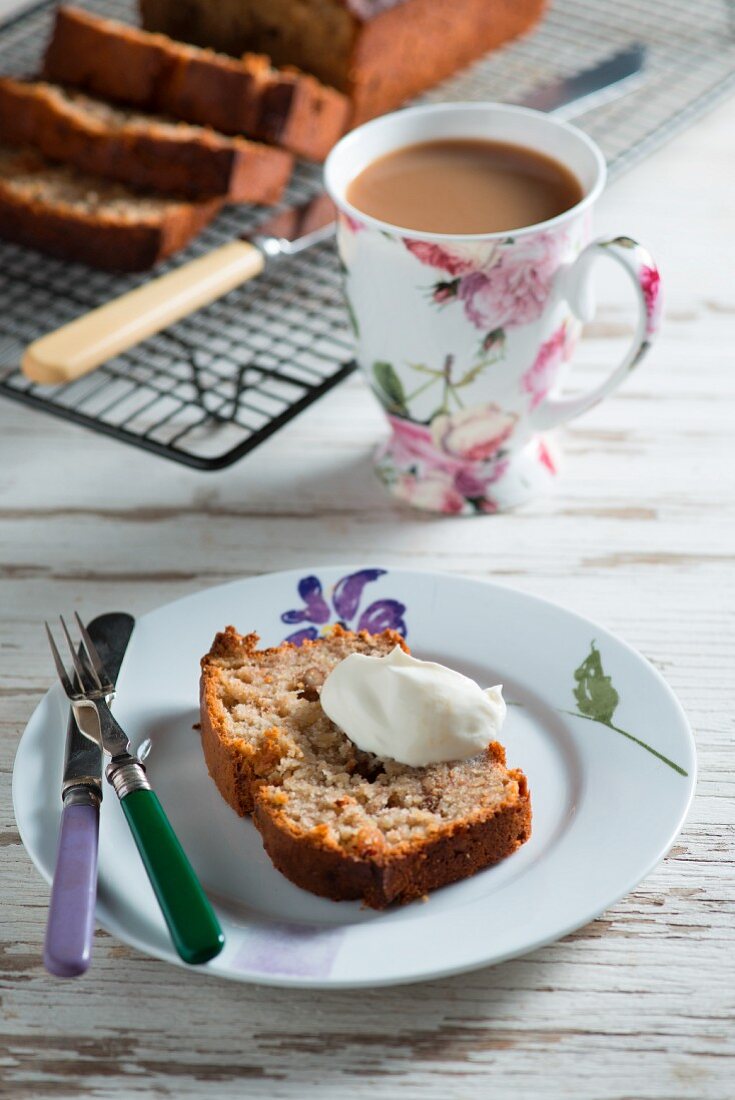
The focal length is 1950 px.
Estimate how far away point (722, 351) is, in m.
0.802
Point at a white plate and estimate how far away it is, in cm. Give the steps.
Pixel: (464, 919)
Edge pixels: (19, 809), (695, 765)
Apparent size = √((695 − 19)² + (809 − 765)²) = 677 px
Real size ≈ 19.6 cm
Distance = focal length × real size / apparent size = 1950 × 19.6 / 677 = 56.5 cm
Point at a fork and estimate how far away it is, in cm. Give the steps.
Pixel: (139, 804)
Edge pixels: (59, 616), (208, 959)
Apparent size = √((208 − 59)² + (959 − 616)²) = 374 px
Real size ≈ 10.3 cm
Distance = focal length × real size / apparent size = 1950 × 10.3 / 374 = 53.7 cm
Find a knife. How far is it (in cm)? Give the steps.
Pixel: (254, 252)
Edge pixels: (25, 371), (642, 54)
Apparent size = √((642 − 25)² + (371 − 54)²) = 694 px
Real size ≈ 26.1 cm
Distance = focal length × real size / apparent size = 1950 × 26.1 / 694 = 73.3 cm
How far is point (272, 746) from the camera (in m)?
0.568
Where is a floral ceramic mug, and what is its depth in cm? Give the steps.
Pixel: (476, 318)
Edge pixels: (476, 103), (476, 513)
Apparent size = 513 − 103 = 410 px
Real size ≈ 14.2 cm
Distance = focal length × real size / apparent size = 1950 × 14.2 / 410 = 67.5 cm
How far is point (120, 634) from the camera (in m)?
0.614
